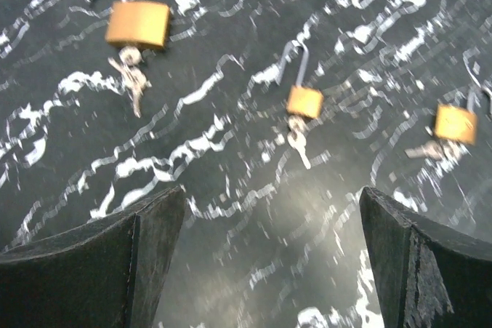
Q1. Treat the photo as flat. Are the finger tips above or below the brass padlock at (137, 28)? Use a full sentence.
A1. The finger tips appear below the brass padlock at (137, 28) in the photo.

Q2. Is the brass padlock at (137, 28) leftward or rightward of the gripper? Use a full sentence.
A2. Relative to my fingers, the brass padlock at (137, 28) is on my left.

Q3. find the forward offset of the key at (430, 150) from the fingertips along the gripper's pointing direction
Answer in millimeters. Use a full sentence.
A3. Measured along the approach axis, the fingertips are short of the key at (430, 150) by 116 millimeters.

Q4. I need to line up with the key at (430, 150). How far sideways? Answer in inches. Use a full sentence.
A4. For the fingers to line up with the key at (430, 150), the hand should shift 5.9 inches right.

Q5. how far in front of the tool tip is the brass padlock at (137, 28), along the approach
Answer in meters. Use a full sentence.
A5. Measured along the approach axis, the fingertips are short of the brass padlock at (137, 28) by 0.214 meters.

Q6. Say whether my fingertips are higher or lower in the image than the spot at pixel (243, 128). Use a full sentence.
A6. In the image, the fingertips appear lower than the spot at pixel (243, 128).

